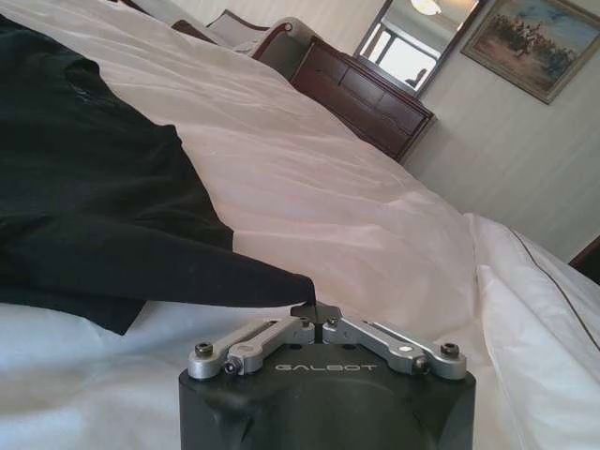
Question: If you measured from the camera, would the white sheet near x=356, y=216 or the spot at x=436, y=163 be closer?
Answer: The white sheet near x=356, y=216 is in front.

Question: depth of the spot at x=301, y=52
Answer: Estimated at 3.03 meters.

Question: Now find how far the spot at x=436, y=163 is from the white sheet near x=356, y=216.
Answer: About 2.83 meters apart.

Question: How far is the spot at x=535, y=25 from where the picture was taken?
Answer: It's about 2.68 meters away.

